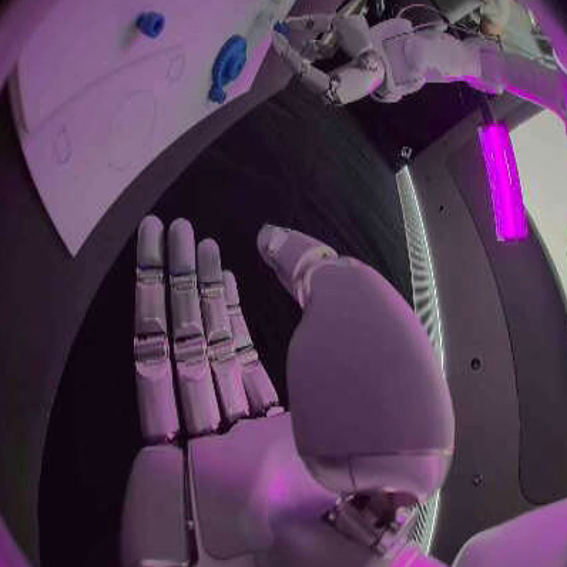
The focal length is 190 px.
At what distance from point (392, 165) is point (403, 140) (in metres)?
0.382

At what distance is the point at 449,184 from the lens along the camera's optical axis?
1618 mm

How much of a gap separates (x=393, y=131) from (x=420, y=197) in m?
0.835

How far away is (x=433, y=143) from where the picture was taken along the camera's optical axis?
1.945 meters

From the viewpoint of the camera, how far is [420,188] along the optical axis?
2.027 m

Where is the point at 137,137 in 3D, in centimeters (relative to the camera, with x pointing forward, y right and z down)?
(13.5, -13.8, -11.4)

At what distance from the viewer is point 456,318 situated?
123.2 cm

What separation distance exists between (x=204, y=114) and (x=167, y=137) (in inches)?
3.17

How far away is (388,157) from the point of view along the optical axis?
239.9 centimetres

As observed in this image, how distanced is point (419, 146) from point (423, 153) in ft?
0.330

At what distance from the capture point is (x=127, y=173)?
0.489ft

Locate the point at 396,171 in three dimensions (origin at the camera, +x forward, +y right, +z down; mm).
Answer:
(2505, 1727, -1415)

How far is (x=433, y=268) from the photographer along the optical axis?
1597 millimetres

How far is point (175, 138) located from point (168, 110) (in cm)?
6.0

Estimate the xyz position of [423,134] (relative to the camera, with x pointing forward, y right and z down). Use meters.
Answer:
(1.951, 1.897, -1.685)

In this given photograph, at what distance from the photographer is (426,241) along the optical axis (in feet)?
5.803

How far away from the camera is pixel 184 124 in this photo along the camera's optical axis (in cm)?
20.2
